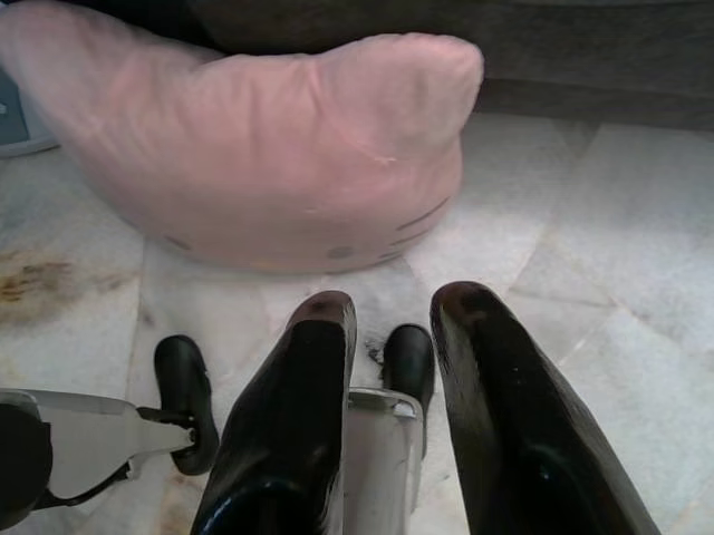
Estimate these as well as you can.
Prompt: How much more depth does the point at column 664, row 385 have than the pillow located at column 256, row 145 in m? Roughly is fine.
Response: 0.23 m.

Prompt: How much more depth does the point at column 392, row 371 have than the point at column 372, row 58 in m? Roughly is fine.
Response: 0.27 m.

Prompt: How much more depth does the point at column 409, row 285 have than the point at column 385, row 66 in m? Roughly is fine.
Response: 0.30 m.

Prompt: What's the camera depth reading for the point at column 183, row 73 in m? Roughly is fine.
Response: 0.37 m.

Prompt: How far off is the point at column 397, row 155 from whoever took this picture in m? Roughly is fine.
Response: 0.39 m.

